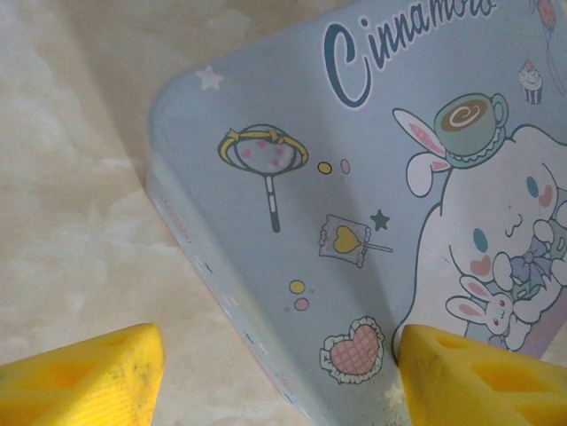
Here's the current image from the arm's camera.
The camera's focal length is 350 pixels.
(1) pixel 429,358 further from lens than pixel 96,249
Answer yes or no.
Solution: no
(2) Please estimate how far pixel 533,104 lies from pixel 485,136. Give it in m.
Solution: 0.032 meters
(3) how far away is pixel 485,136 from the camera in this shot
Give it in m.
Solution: 0.116 meters
